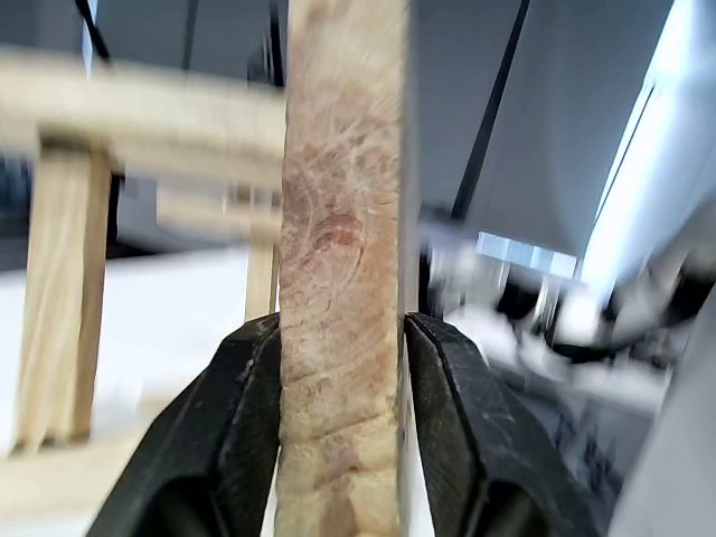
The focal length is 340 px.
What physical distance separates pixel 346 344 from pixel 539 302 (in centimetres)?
35.6

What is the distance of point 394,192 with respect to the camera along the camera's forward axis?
0.083 meters

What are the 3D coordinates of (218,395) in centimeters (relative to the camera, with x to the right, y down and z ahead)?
(-2.5, 1.9, 6.2)

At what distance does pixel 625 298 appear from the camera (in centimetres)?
32.0

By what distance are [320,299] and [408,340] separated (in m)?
0.026

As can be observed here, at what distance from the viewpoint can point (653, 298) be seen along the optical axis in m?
0.292

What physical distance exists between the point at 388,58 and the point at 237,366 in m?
0.081

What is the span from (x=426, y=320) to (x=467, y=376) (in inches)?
0.97

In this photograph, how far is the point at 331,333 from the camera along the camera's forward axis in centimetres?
8.0

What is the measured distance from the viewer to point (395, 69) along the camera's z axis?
3.31 inches

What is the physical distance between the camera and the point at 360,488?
0.076 m

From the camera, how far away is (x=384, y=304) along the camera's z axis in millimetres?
80

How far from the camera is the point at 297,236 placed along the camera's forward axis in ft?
0.276

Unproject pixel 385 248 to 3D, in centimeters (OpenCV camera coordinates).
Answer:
(0.6, -1.1, 8.2)

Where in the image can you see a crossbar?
(145, 106)
